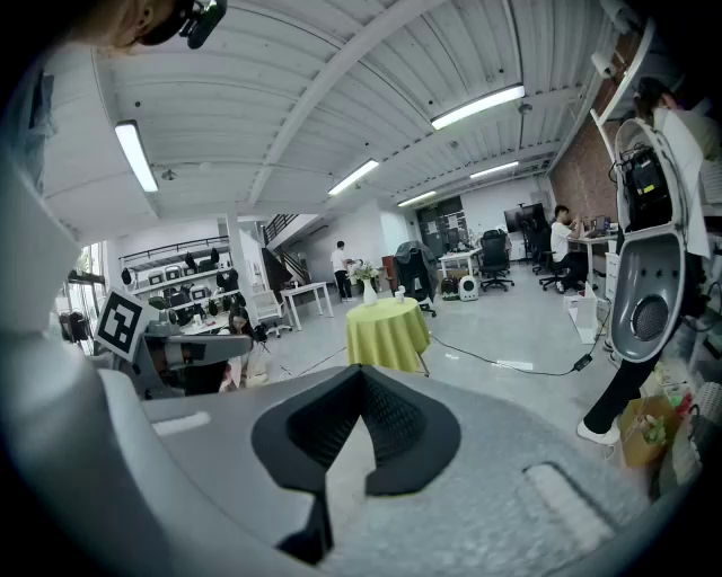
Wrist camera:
Which of the point at (517, 336) and the point at (344, 163) is the camera farther from?
=> The point at (344, 163).
From this vantage point, how far off is the point at (474, 280) (m)?
=> 2.47 meters.
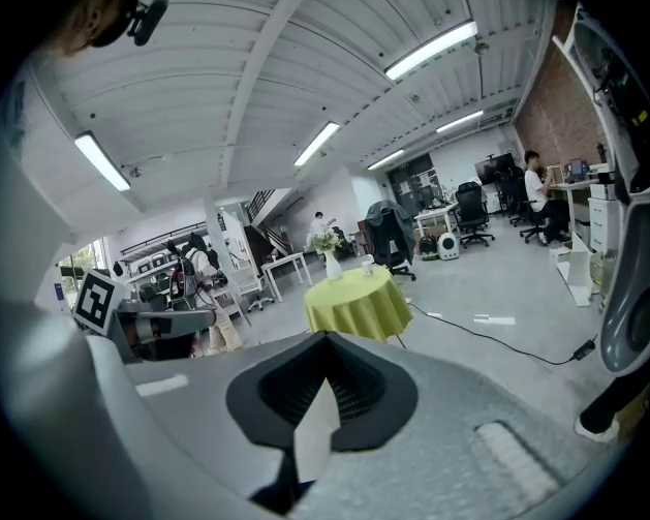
Which of the point at (218, 159) and the point at (300, 167) is the camera farther from?
=> The point at (300, 167).
From this vantage point, how far off is the point at (413, 291) (m)?
=> 1.70 meters.
